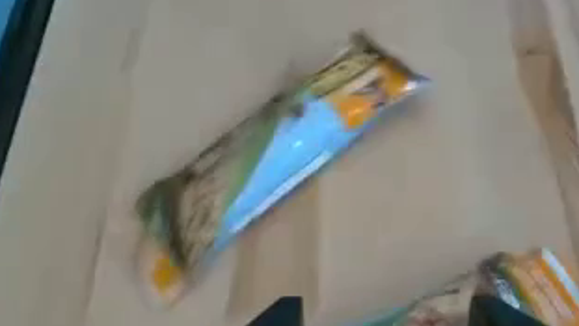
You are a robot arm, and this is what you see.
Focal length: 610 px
Say the depth of pixel x=341, y=149. Report lengths in metres. Round it. -> 0.22m
Say the depth of pixel x=414, y=21. Report lengths in metres. Round it. -> 0.25m
Say the depth of pixel x=524, y=274. Report lengths in metres. Round it. -> 0.17m
Say the depth of pixel x=544, y=192. Report lengths in metres. Round it. -> 0.20m
Say the depth of pixel x=496, y=148. Report lengths in metres. Round it. -> 0.21m
Say the depth of pixel x=354, y=60. Report lengths in metres. Round it. -> 0.23m
Not the pixel distance, the real one: how far is pixel x=354, y=60 from pixel x=544, y=192? Report lengths in metres. Round it. -> 0.08m
